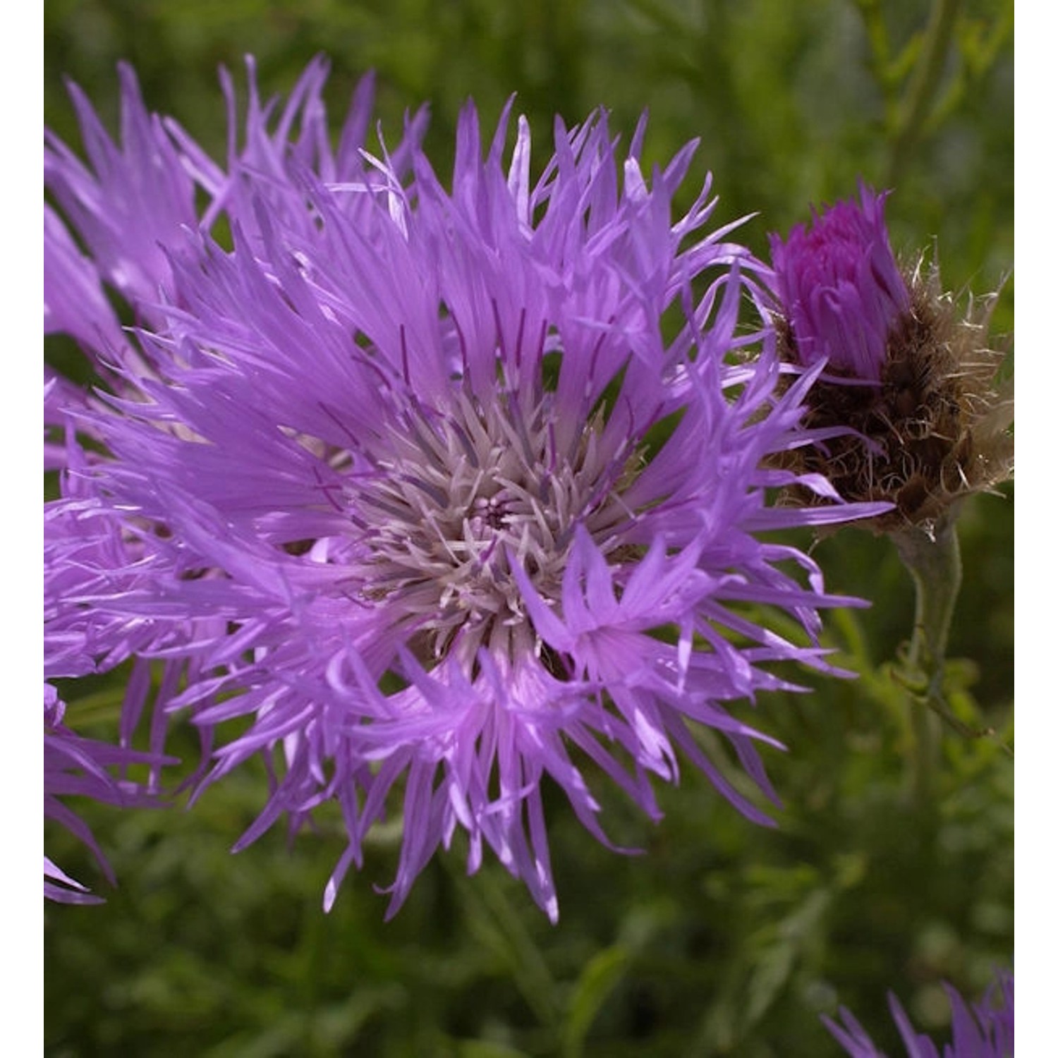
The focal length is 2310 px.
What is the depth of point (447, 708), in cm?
14.8
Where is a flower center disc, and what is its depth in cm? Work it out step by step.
Location: (480, 520)
Edge pixels: (387, 604), (599, 414)
Size in the image = sqrt((599 - 387)**2 + (604 - 414)**2) = 285 px
Physical size ~ 2.1 cm
Depth = focal length * physical size / size in the image = 2310 * 2.1 / 285 = 17.0 cm
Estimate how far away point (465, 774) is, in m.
0.15
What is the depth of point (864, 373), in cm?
15.5
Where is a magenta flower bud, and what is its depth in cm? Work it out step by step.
Location: (889, 370)
Edge pixels: (816, 215), (952, 513)
Size in the image = sqrt((952 - 816)**2 + (513 - 215)**2) = 328 px
Physical size ~ 2.2 cm
Depth = focal length * physical size / size in the image = 2310 * 2.2 / 328 = 15.5 cm
